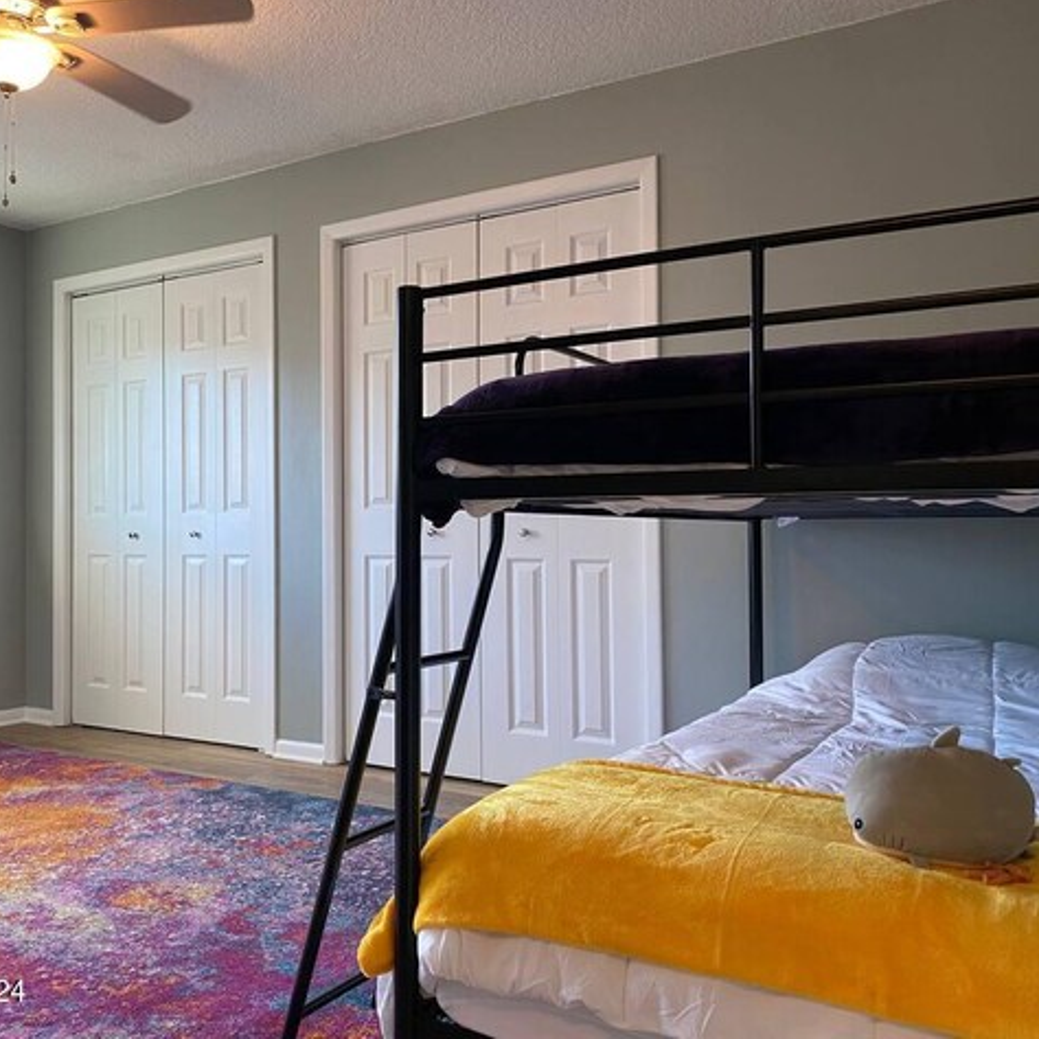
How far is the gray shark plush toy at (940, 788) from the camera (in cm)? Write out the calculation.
Edges: (843, 796), (1035, 796)
Physical size ≈ 20.7 cm
Size in pixels = 1035 - 843 = 192 px
Focal length ≈ 980 px
Depth = focal length · physical size / size in pixels = 980 · 20.7 / 192 = 105.7 cm
